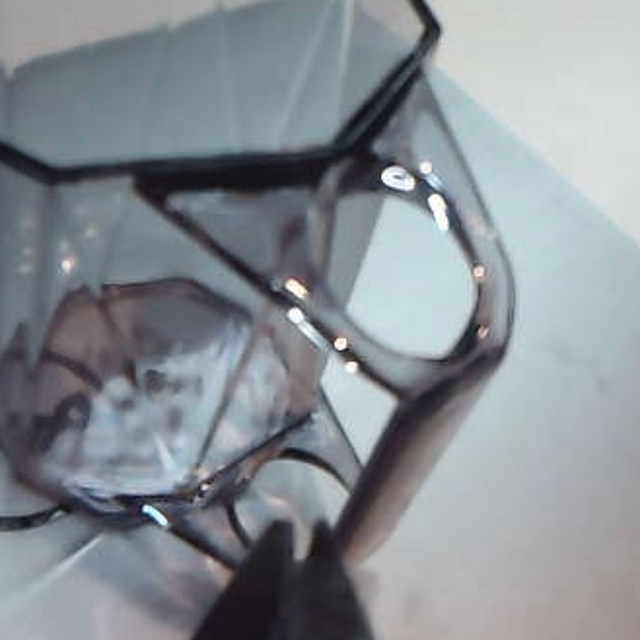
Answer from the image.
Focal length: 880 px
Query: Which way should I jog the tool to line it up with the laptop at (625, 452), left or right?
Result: right
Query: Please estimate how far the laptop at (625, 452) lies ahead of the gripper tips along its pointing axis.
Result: 0.086 meters
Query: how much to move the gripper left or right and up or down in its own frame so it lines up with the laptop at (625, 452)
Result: 0.063 meters right, 0.070 meters down
